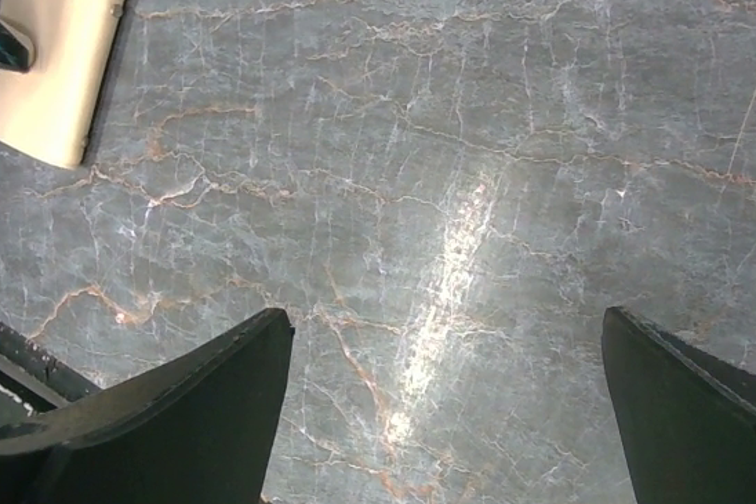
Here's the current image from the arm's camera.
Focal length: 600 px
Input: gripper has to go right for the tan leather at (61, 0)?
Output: No.
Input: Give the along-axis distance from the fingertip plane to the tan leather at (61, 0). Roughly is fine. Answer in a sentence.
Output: The along-axis distance from the fingertips to the tan leather at (61, 0) works out to 9 in.
